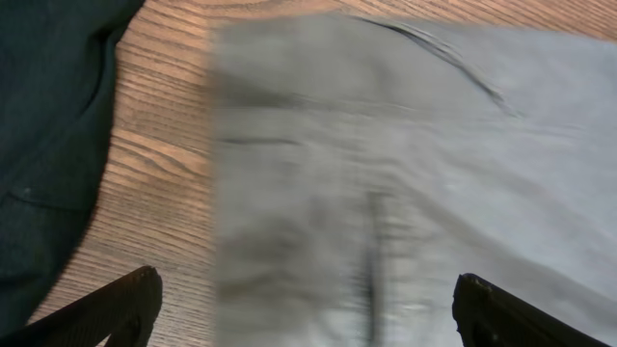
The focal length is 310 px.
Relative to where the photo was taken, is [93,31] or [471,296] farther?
[93,31]

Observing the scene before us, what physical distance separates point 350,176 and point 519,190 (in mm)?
133

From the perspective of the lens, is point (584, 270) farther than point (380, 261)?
Yes

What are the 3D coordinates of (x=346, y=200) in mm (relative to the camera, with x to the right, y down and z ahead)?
(25, 18, 216)

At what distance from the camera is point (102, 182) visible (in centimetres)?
19.2

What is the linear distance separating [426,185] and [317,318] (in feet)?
0.400

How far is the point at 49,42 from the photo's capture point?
16.0 cm

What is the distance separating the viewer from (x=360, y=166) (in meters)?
0.215

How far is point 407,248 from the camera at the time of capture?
0.226m

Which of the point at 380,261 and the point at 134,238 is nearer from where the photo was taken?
the point at 134,238

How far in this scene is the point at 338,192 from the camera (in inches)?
8.43

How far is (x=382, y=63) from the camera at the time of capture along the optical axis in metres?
0.211

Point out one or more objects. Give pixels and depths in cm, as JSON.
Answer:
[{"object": "grey cloth", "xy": [405, 183], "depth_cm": 22.1}]

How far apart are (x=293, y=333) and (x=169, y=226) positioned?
112 mm

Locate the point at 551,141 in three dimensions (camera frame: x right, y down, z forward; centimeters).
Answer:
(18.4, -2.5, 23.6)

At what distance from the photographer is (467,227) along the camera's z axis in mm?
231

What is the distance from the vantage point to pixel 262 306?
0.214 metres

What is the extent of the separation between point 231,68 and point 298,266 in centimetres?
13.7
